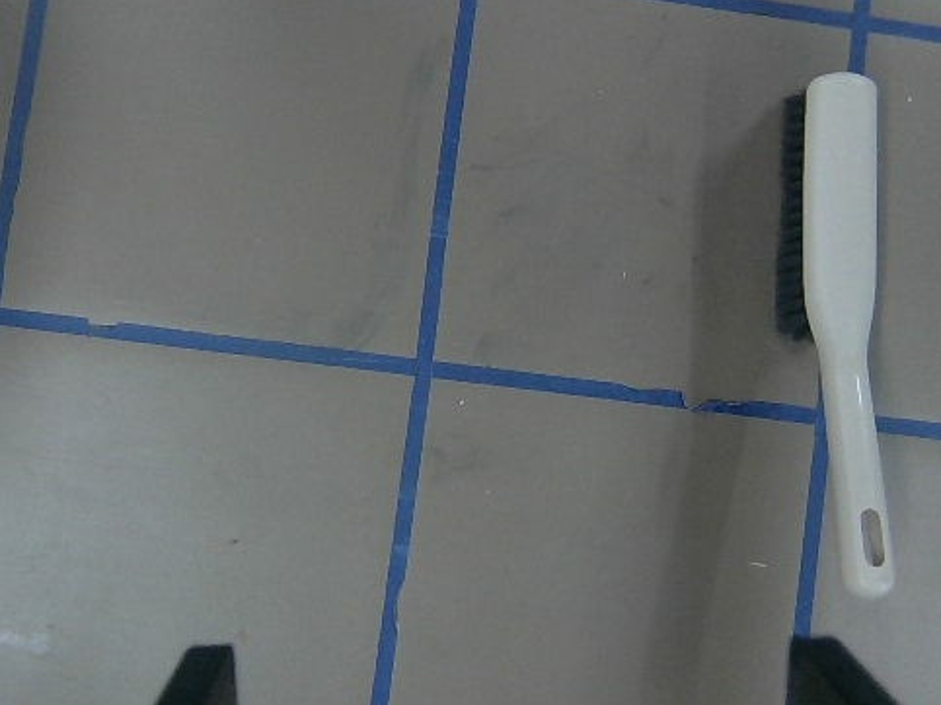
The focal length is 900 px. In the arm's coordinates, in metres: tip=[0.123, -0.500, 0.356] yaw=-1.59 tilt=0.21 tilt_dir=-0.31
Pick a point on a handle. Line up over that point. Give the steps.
Handle: pixel (862, 528)
Spot straight below the gripper: (427, 501)
Offset right in the image ≈ 0.219 m
Offset up in the image ≈ -0.012 m
Image right, in the arm's axes = (cos(yaw), sin(yaw)) = (cos(-1.59), sin(-1.59)) = (-0.019, -1.000)
Image up, in the arm's axes = (-sin(yaw), cos(yaw)) = (1.000, -0.019)
Move = offset right × image right + offset up × image up = 0.219 × (-0.019, -1.000) + (-0.012) × (1.000, -0.019) = (-0.016, -0.219) m
Goal = tip + move = (0.123, -0.500) + (-0.016, -0.219) = (0.107, -0.719) m
Length of the move = √((-0.016)² + (-0.219)²) = 0.220 m
Lined up before the move (within 0.02 m)? 0.220 ≥ 0.02, so no
